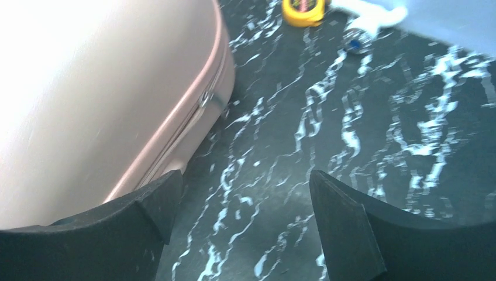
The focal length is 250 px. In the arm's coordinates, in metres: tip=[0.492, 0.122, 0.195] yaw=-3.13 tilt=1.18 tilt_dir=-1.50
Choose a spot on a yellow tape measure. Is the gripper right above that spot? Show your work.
Yellow tape measure: at (307, 17)
Where the gripper would land: (267, 199)
Offset right in the picture ≈ 0.067 m
Offset up in the picture ≈ 0.242 m
Picture right, in the arm's axes = (cos(yaw), sin(yaw)) = (cos(-3.13), sin(-3.13)) = (-1.000, -0.012)
Picture up, in the arm's axes = (-sin(yaw), cos(yaw)) = (0.012, -1.000)
Move = offset right × picture right + offset up × picture up = 0.067 × (-1.000, -0.012) + 0.242 × (0.012, -1.000) = (-0.064, -0.243) m
New position = tip + move = (0.492, 0.122) + (-0.064, -0.243) = (0.428, -0.121) m
Length of the move = √((-0.064)² + (-0.243)²) = 0.251 m
Lined up (within 0.02 m)? 0.251 ≥ 0.02, so no
